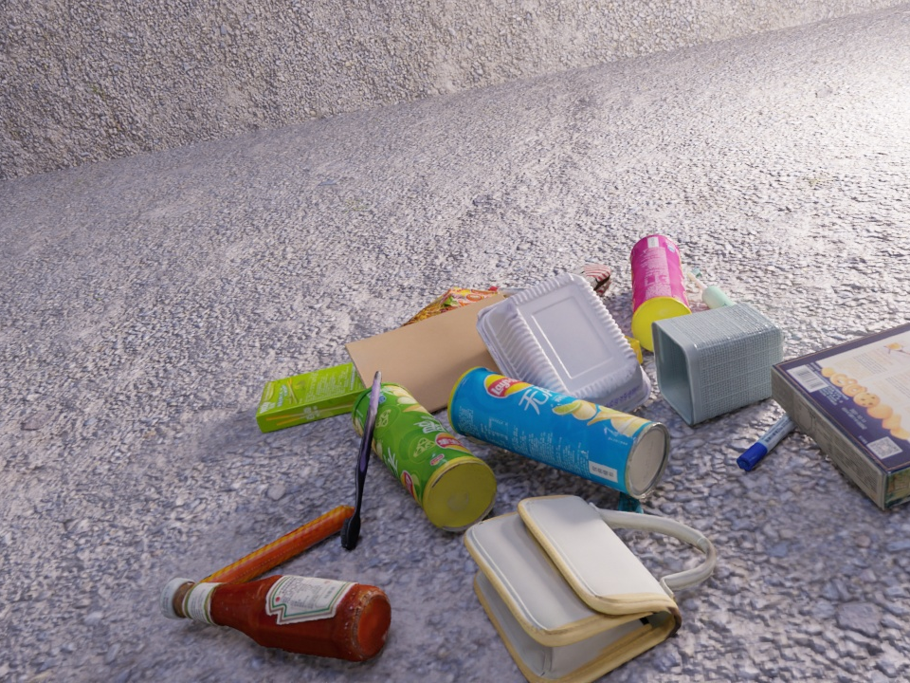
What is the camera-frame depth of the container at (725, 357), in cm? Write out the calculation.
Edge pixels: (655, 357), (782, 357)
Actual span across the line of sight ≈ 13.2 cm
Span in pixels = 782 - 655 = 127 px
Focal length ≈ 870 px
Distance = focal length * actual span / span in pixels = 870 * 13.2 / 127 = 90.4 cm
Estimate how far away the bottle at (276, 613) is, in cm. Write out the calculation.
Edge pixels: (160, 594), (389, 627)
Actual span across the line of sight ≈ 18.7 cm
Span in pixels = sqrt((389 - 160)^2 + (627 - 594)^2) = 231 px
Distance = focal length * actual span / span in pixels = 870 * 18.7 / 231 = 70.4 cm
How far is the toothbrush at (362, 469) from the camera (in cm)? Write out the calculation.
Edge pixels: (381, 374), (345, 550)
Actual span across the line of sight ≈ 17.5 cm
Span in pixels = sqrt((381 - 345)^2 + (550 - 374)^2) = 180 px
Distance = focal length * actual span / span in pixels = 870 * 17.5 / 180 = 84.6 cm
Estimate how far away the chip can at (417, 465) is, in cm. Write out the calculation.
Edge pixels: (366, 393), (475, 523)
Actual span across the line of sight ≈ 16.9 cm
Span in pixels = sqrt((475 - 366)^2 + (523 - 393)^2) = 170 px
Distance = focal length * actual span / span in pixels = 870 * 16.9 / 170 = 86.5 cm
